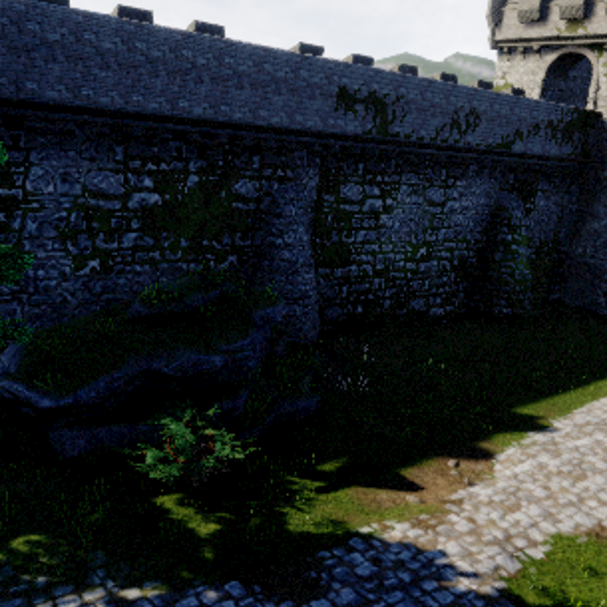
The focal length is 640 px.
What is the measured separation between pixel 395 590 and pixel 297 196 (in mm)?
14410

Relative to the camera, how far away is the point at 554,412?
20.4 metres

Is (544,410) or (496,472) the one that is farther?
(544,410)

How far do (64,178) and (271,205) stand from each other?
7434mm

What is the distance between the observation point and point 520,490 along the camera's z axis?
15.4 metres

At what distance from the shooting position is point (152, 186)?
19656 millimetres

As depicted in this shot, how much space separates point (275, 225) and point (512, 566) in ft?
44.0

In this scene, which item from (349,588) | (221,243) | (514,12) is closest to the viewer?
(349,588)

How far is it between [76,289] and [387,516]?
11.3 m

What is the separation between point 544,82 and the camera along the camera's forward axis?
35984 millimetres

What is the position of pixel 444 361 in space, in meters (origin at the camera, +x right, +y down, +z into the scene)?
(5.11, 1.99, 23.81)

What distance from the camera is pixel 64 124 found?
56.3 ft

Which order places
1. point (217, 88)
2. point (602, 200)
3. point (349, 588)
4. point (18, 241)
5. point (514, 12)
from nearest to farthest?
1. point (349, 588)
2. point (18, 241)
3. point (217, 88)
4. point (602, 200)
5. point (514, 12)

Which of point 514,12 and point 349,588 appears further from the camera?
point 514,12

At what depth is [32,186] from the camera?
1743 cm

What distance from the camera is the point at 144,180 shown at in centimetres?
1943

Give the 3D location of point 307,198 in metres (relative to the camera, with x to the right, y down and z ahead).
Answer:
(0.11, -4.04, 23.63)

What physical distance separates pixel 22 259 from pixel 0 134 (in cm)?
830

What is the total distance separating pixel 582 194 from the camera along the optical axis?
115 ft

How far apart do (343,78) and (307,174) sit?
144 inches

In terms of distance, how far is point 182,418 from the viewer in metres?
14.2

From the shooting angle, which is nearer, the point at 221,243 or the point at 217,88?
the point at 217,88

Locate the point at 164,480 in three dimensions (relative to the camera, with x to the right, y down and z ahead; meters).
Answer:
(-2.69, 3.33, 12.39)
